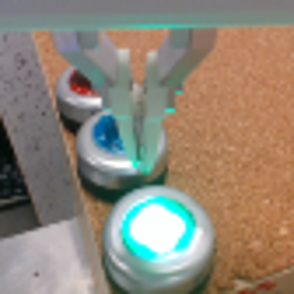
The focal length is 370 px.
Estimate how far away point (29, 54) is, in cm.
108.8
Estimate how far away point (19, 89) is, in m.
1.149
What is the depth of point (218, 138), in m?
0.325
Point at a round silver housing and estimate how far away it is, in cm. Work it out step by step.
Location: (183, 271)
Edge pixels: (103, 239), (211, 239)
Size in the image = 211 - 103 = 108 px
True size ~ 6.3 cm
Distance from the camera = focal length * true size / size in the image = 370 * 6.3 / 108 = 21.6 cm
